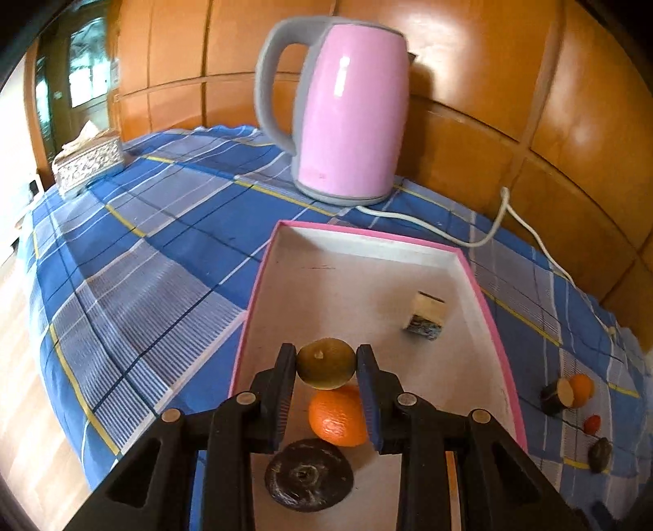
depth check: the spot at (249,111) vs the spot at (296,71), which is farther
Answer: The more distant is the spot at (249,111).
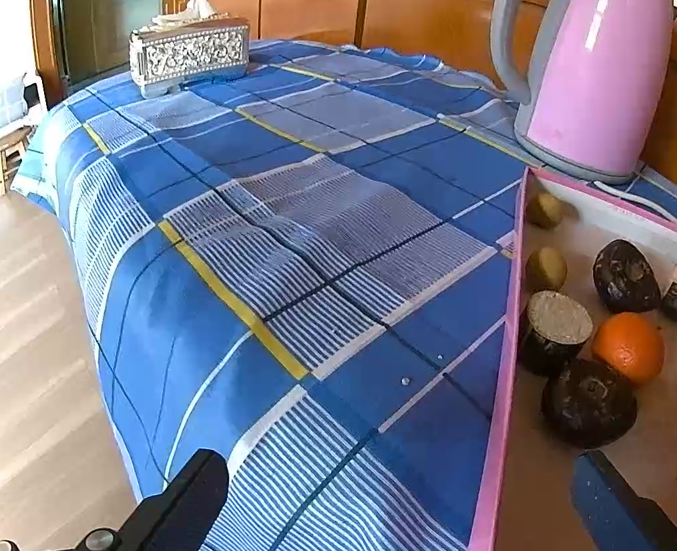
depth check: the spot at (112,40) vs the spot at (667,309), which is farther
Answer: The more distant is the spot at (112,40).
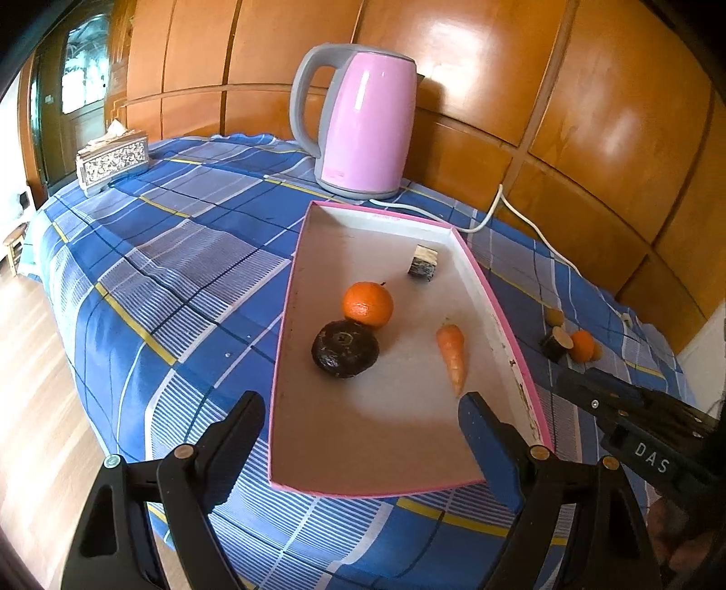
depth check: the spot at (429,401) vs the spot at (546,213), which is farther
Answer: The more distant is the spot at (546,213).
